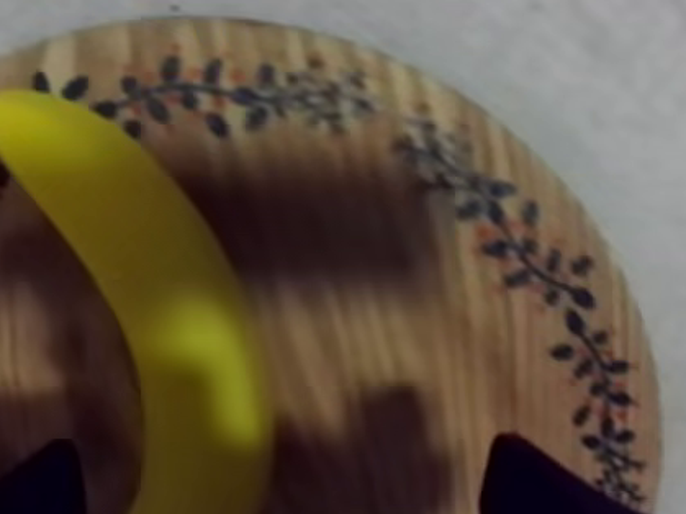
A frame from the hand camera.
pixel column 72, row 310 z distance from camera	17.1 centimetres
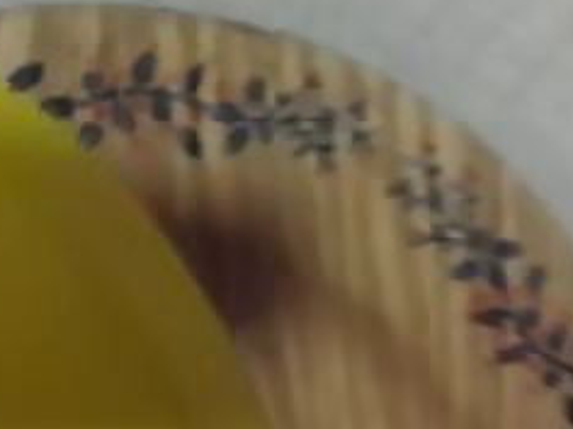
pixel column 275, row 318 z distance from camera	22.9 centimetres
